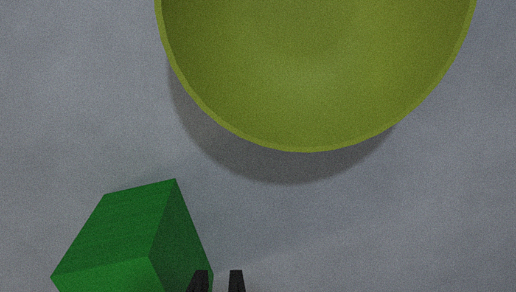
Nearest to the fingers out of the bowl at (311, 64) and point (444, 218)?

the bowl

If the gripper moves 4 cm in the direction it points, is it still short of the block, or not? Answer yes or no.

yes

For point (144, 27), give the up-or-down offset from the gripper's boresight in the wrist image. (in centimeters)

5.6 cm up

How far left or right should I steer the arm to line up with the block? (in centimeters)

5.1 cm to the left

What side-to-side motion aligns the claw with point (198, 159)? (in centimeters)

2.7 cm to the left

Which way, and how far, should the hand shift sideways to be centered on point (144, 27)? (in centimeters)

5.0 cm to the left

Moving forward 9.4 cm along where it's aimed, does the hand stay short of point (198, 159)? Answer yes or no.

yes

